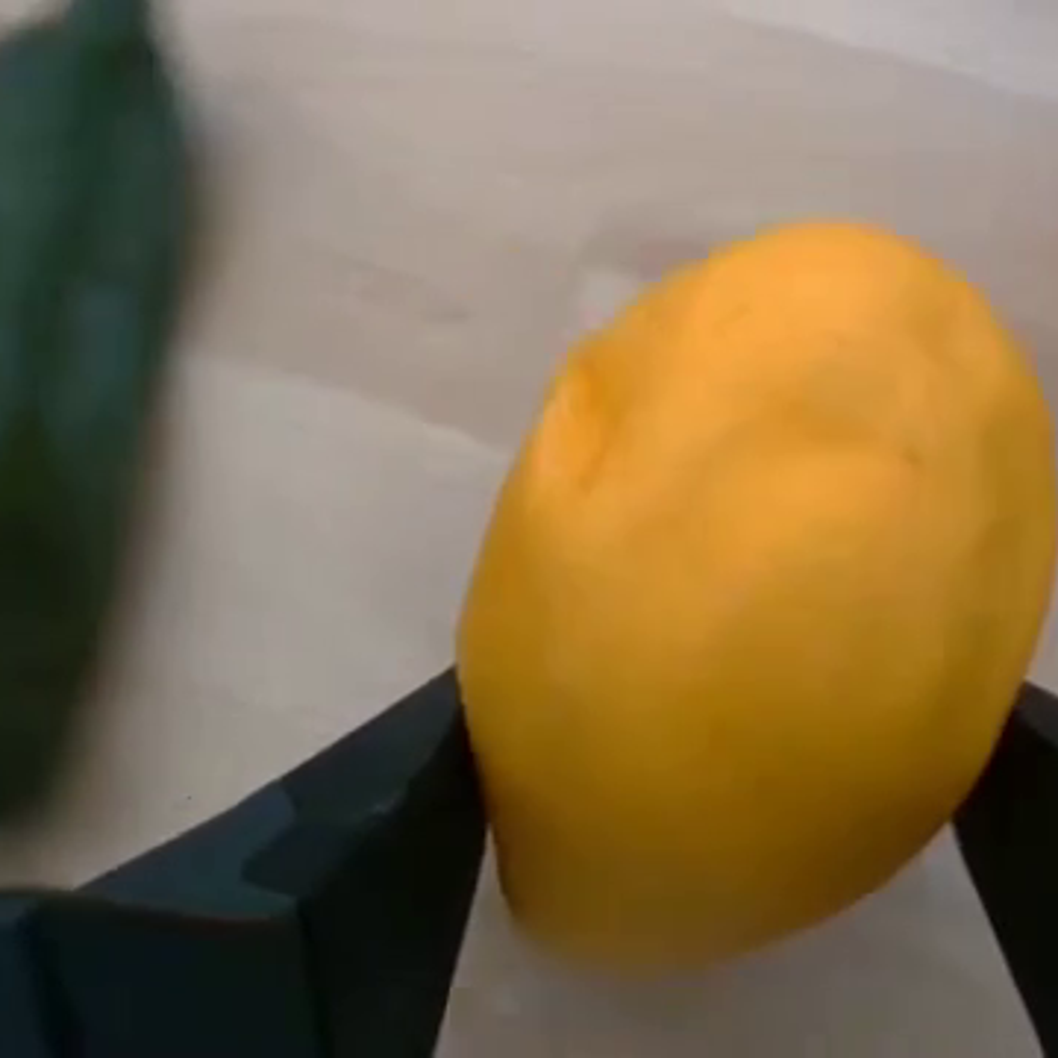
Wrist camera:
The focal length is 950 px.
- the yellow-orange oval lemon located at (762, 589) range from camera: 7 centimetres.
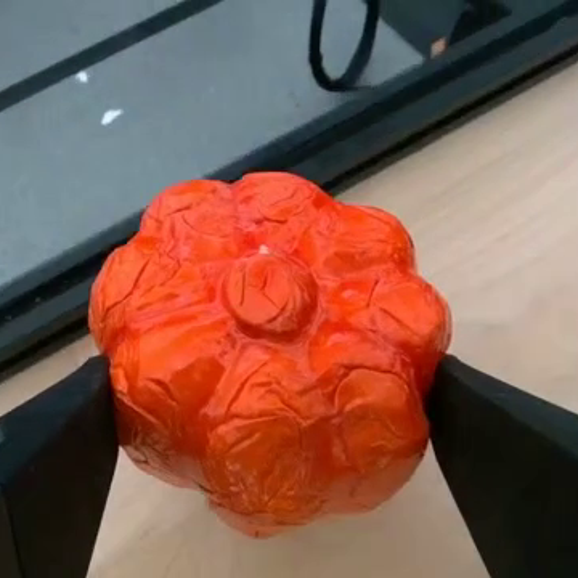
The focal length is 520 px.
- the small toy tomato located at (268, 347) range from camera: 9 centimetres.
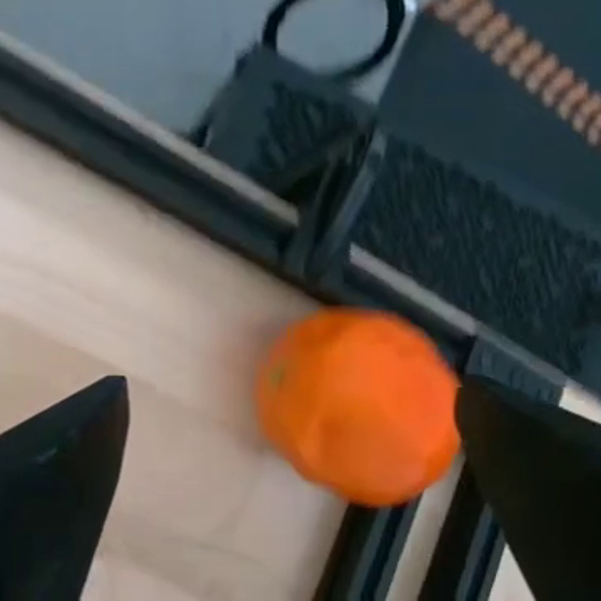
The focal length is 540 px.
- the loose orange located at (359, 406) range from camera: 18 centimetres.
